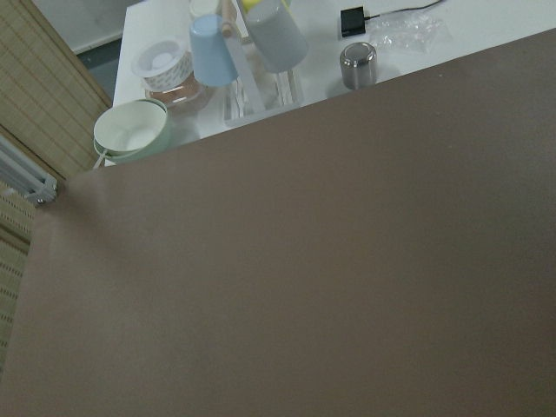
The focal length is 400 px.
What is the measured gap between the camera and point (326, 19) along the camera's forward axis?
780 millimetres

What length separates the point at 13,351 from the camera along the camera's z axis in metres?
0.428

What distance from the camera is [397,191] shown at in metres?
0.408

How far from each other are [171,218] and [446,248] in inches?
11.62

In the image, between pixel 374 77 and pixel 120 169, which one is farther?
pixel 374 77

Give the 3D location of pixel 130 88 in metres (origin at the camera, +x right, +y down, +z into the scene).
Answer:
(-0.305, -0.254, 0.835)

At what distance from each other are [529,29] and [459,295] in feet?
1.682

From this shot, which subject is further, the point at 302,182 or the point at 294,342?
the point at 302,182

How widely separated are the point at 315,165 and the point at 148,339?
0.251m

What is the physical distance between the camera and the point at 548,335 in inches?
12.01

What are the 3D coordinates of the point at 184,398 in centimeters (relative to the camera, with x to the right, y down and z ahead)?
(-8.2, 16.4, 35.3)

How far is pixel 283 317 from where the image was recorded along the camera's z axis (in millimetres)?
368

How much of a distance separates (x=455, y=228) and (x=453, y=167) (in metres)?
0.070

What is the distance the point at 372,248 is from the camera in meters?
0.381

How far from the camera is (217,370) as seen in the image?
35.8 cm

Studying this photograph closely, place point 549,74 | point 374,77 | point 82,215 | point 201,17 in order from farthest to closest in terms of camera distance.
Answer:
point 374,77, point 201,17, point 82,215, point 549,74

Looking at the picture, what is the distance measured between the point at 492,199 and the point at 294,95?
384 mm

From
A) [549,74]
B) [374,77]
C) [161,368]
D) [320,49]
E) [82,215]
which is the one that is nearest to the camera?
[161,368]

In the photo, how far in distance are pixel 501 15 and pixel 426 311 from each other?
22.38 inches

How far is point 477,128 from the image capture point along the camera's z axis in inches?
16.70

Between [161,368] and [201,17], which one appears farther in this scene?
[201,17]

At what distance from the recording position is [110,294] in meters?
0.433

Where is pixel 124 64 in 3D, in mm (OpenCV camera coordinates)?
(-339, -323, 891)
